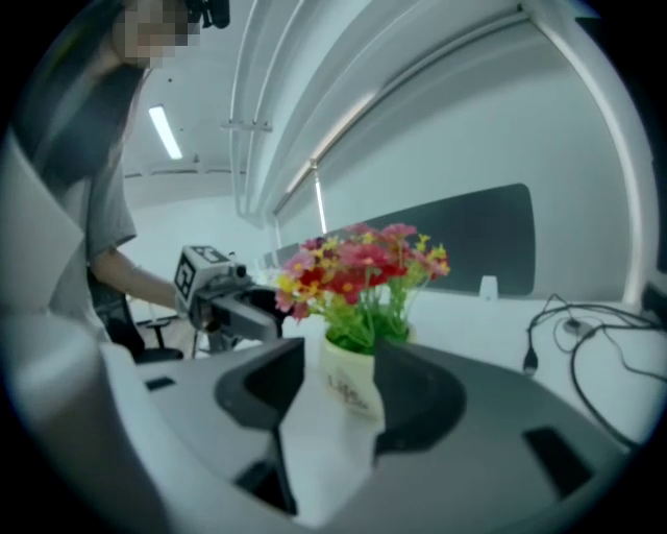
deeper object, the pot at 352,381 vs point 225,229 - point 225,229
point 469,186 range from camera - 45 centimetres
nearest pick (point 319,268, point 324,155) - point 319,268
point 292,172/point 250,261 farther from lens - point 250,261
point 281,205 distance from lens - 236 centimetres
